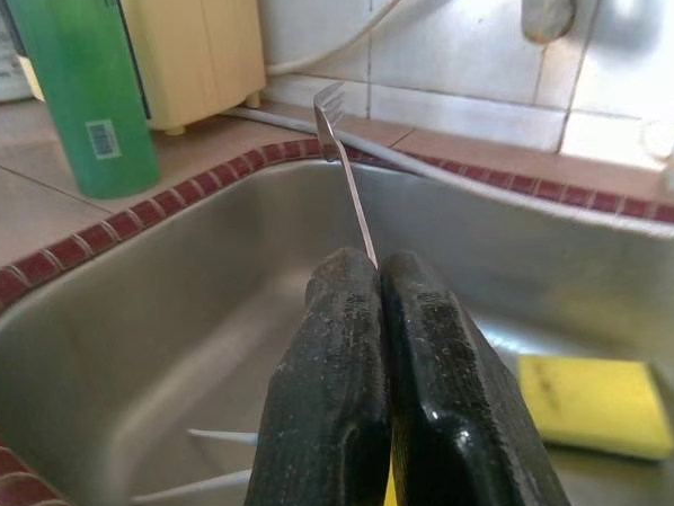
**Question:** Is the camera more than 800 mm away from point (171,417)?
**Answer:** no

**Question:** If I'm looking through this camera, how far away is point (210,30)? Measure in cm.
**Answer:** 41 cm, roughly.

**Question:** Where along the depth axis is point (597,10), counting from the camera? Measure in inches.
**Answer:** Depth: 13 in.

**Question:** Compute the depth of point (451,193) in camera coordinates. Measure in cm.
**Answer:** About 36 cm from the camera.

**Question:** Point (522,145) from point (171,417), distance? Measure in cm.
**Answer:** It's about 37 cm.

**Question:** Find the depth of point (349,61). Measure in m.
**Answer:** Around 0.46 m.

